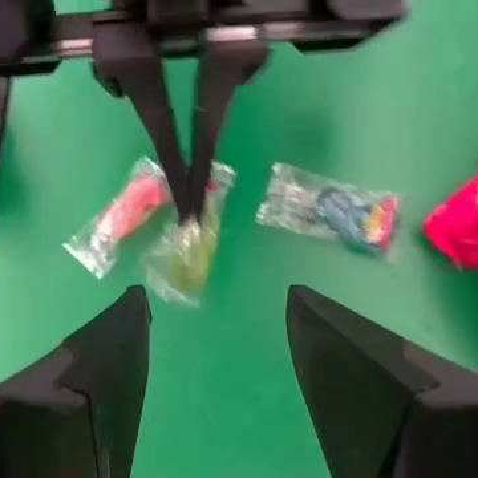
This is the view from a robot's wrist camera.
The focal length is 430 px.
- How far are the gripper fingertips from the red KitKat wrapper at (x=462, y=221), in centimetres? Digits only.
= 16.7
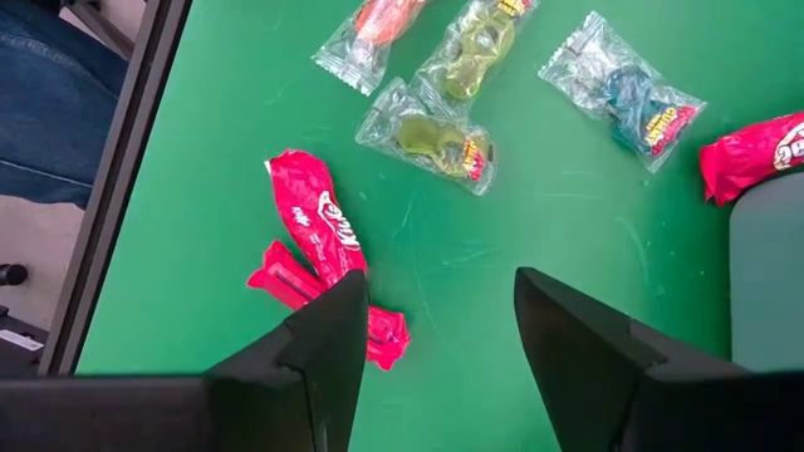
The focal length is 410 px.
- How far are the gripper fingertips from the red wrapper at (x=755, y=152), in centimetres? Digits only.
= 17.6
